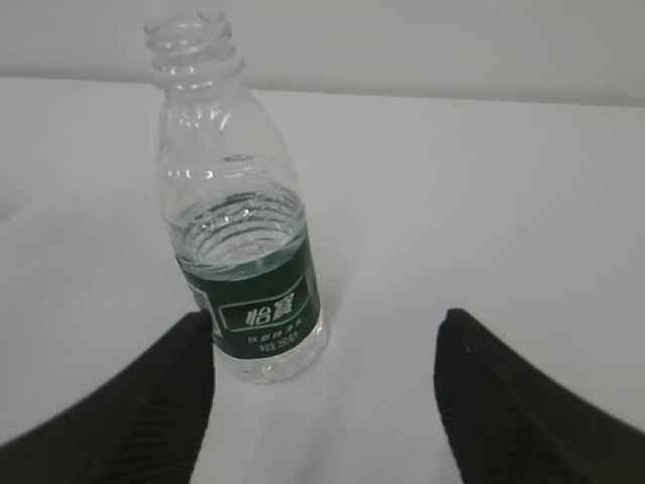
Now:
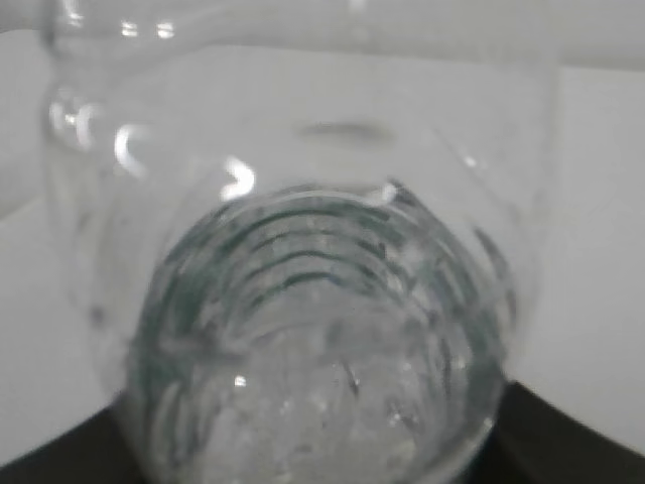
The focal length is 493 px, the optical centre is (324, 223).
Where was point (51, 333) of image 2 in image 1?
[73, 289]
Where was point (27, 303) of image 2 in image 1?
[46, 275]
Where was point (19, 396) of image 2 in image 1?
[64, 324]
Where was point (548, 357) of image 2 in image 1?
[379, 257]
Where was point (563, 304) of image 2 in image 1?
[389, 231]
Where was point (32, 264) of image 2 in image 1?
[38, 252]
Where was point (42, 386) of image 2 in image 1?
[79, 317]
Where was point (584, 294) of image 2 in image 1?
[399, 226]
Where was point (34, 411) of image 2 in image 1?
[79, 330]
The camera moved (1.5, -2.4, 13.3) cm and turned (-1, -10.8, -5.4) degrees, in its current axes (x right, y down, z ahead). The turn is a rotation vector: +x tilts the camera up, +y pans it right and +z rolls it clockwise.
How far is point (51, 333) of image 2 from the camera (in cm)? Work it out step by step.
Match in image 1: (73, 289)
Lens distortion: small
Corrected for the turn = (73, 289) rotated by (1, 10.8, 5.4) degrees = (177, 258)
Parallax in x = 177 - 51 = 126 px
Pixels from centre = 177 - 324 = -147 px
Depth = (focal length * move right - pixels from centre * move ahead) / parallax = (493 * 1.5 - (-147) * 13.3) / 126 = (739.5 - (-1955.1)) / 126 = 2694.6 / 126 = 21.4 cm
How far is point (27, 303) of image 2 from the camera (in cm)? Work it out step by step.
Match in image 1: (46, 275)
Lens distortion: small
Corrected for the turn = (46, 275) rotated by (1, 10.8, 5.4) degrees = (155, 242)
Parallax in x = 155 - 27 = 128 px
Pixels from centre = 155 - 324 = -169 px
Depth = (focal length * move right - pixels from centre * move ahead) / parallax = (493 * 1.5 - (-169) * 13.3) / 128 = (739.5 - (-2247.7)) / 128 = 2987.2 / 128 = 23.3 cm
